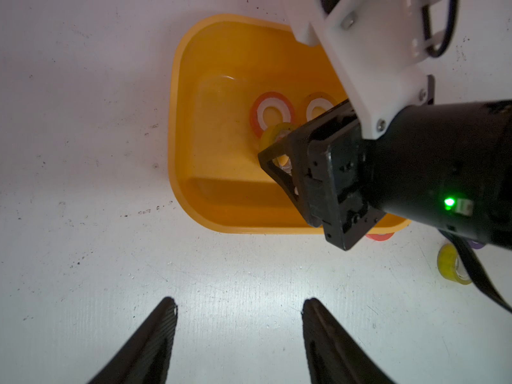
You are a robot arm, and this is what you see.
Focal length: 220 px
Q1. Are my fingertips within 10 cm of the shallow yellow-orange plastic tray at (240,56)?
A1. No

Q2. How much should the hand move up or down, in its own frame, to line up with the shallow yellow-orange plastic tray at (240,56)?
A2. Up: 10.1 cm

